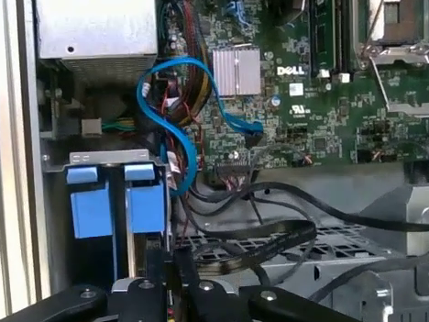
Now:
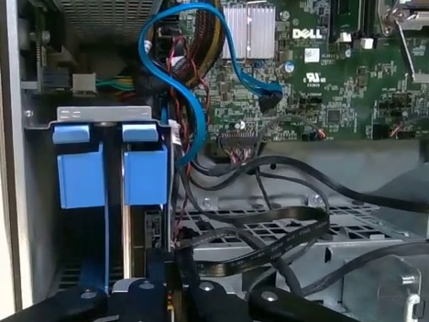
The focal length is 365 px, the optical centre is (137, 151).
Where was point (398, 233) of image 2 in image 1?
[382, 251]
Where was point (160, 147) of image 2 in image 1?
[158, 182]
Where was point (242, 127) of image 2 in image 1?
[235, 156]
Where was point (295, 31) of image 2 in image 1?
[279, 69]
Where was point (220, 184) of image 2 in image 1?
[218, 210]
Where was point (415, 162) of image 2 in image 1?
[401, 183]
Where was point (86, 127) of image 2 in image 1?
[94, 169]
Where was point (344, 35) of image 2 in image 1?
[322, 71]
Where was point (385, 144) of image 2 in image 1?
[370, 167]
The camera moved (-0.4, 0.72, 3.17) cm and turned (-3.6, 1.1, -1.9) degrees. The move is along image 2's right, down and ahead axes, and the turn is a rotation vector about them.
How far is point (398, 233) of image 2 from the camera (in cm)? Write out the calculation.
In image 1: (382, 251)
Lens distortion: small
With the camera's turn undone = (382, 251) rotated by (3.6, -1.1, 1.9) degrees = (365, 233)
Disparity in x = 365 - 398 = -33 px
Pixels from centre = 365 - 137 = 228 px
Depth = (focal length * move right - pixels from centre * move ahead) / disparity = (365 * (-0.4) - 228 * 3.17) / (-33) = (-146 - 722.76) / (-33) = -868.76 / (-33) = 26.3 cm
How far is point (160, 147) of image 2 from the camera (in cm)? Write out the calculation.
In image 1: (158, 182)
Lens distortion: small
With the camera's turn undone = (158, 182) rotated by (3.6, -1.1, 1.9) degrees = (150, 160)
Disparity in y = 160 - 147 = 13 px
Pixels from centre = 160 - 151 = 9 px
Depth = (focal length * move down - pixels from centre * move ahead) / disparity = (365 * 0.72 - 9 * 3.17) / 13 = (262.8 - 28.53) / 13 = 234.27 / 13 = 18.0 cm
